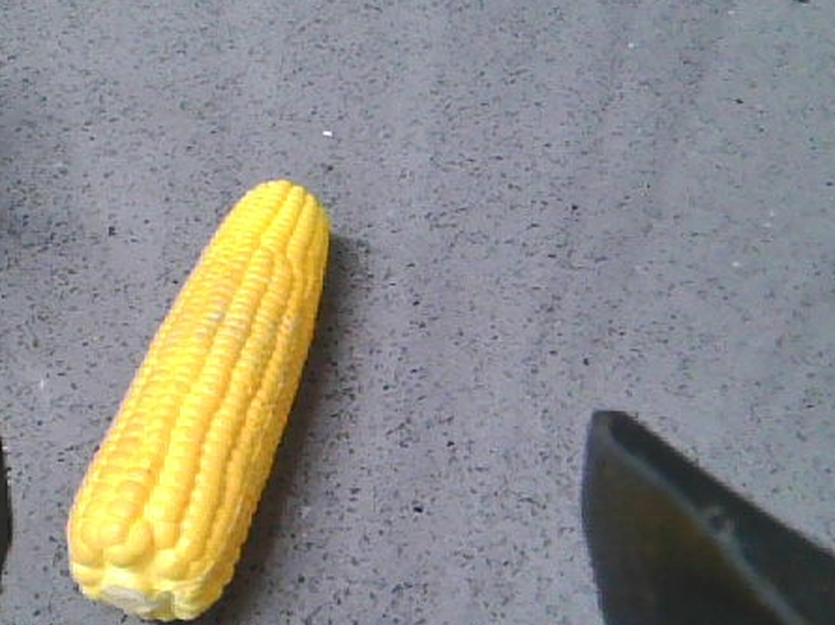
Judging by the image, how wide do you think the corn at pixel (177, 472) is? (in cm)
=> That'd be about 5 cm.
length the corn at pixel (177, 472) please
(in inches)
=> Maybe 6 in.
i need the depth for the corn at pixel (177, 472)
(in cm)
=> The depth is 25 cm.
